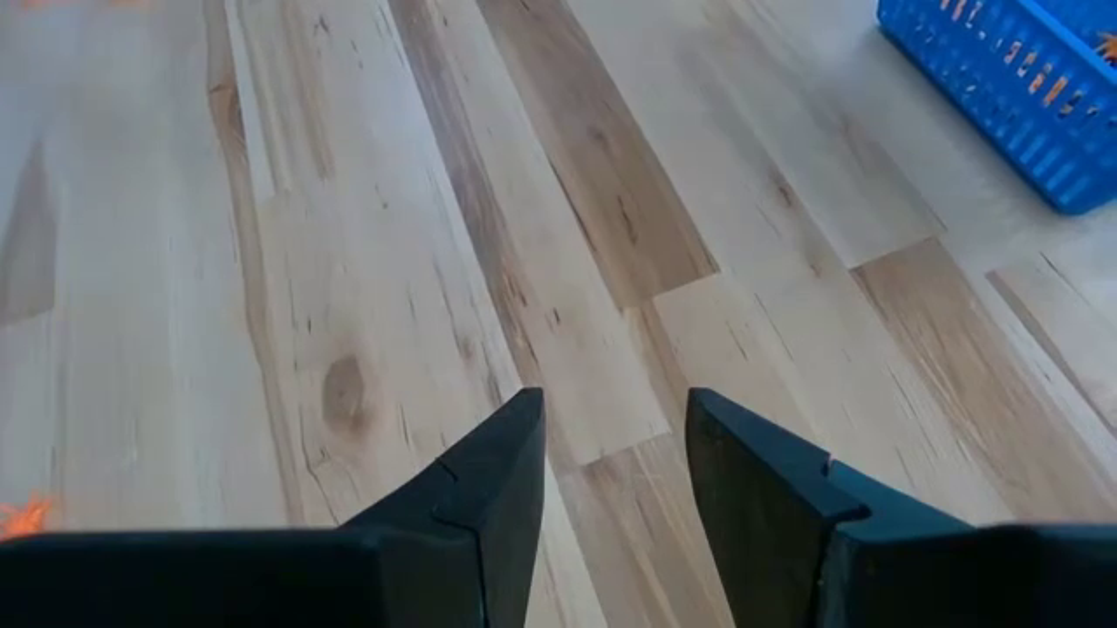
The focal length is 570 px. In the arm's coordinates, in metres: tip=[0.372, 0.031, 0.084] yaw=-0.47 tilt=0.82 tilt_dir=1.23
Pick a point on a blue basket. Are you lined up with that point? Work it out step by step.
Blue basket: at (1006, 53)
Spot straight below the gripper: (637, 487)
Gap right in the picture: about 0.142 m
Gap up in the picture: about 0.146 m
Picture right, in the arm's axes = (cos(yaw), sin(yaw)) = (cos(-0.47), sin(-0.47)) = (0.892, -0.453)
Picture up, in the arm's axes = (-sin(yaw), cos(yaw)) = (0.453, 0.892)
Move = gap right * picture right + gap up * picture up = 0.142 * (0.892, -0.453) + 0.146 * (0.453, 0.892) = (0.193, 0.066) m
Target = tip + move = (0.372, 0.031) + (0.193, 0.066) = (0.565, 0.097) m
Length of the move = sqrt(0.193^2 + 0.066^2) = 0.204 m
Lined up (within 0.02 m)? 0.204 >= 0.02, so no
